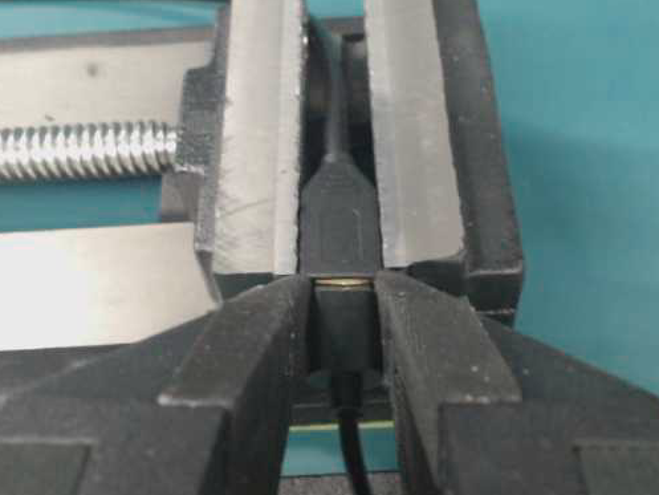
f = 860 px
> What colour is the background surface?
Teal.
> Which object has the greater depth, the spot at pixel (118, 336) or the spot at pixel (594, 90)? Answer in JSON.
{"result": "spot at pixel (594, 90)"}
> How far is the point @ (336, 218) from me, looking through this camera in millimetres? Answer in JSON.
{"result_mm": 198}
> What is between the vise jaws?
A black cable connector is clamped between the vise jaws.
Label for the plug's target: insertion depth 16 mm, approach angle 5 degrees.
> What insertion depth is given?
The insertion depth given is 16 mm.
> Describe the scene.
A metal vise with a threaded screw clamps a black cable connector between its jaws. Dark gripper fingers hold a second black connector lined up with it, with a strip of gold-coloured metal visible between the two. The surface around the vise is teal.
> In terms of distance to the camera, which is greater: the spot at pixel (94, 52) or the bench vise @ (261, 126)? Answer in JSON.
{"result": "spot at pixel (94, 52)"}
